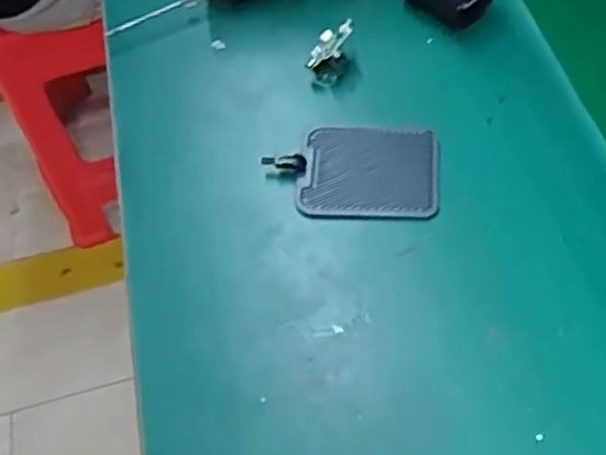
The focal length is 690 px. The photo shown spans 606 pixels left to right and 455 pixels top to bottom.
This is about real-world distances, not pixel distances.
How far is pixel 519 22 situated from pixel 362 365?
313 millimetres

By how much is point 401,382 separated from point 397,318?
0.134 feet

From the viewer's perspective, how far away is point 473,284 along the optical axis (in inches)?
17.23

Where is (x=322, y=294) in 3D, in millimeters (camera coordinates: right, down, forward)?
(13, 43, 450)

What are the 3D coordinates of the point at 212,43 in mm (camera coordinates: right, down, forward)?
(-76, -155, 587)

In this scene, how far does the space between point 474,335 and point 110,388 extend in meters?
0.974

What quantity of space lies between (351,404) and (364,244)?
0.352ft

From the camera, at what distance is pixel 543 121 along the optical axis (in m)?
0.496

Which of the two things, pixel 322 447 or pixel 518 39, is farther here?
pixel 518 39

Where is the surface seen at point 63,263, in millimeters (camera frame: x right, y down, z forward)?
(-462, 69, 1403)

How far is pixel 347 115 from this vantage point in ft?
1.707

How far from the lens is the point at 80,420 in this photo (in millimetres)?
1251

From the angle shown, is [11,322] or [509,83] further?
[11,322]

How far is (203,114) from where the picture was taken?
21.65 inches

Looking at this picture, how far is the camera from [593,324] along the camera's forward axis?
1.358 ft

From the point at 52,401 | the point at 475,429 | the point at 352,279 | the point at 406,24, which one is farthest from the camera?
the point at 52,401

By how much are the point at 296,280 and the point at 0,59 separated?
85.7 cm

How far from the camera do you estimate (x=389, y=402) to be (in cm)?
40.6

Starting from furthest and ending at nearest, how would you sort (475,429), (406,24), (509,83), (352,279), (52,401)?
(52,401), (406,24), (509,83), (352,279), (475,429)

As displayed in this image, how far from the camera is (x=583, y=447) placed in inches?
14.96

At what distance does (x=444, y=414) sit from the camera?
0.398 metres

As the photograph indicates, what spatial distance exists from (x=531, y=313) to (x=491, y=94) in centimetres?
17.7

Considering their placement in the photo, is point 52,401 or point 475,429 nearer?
point 475,429
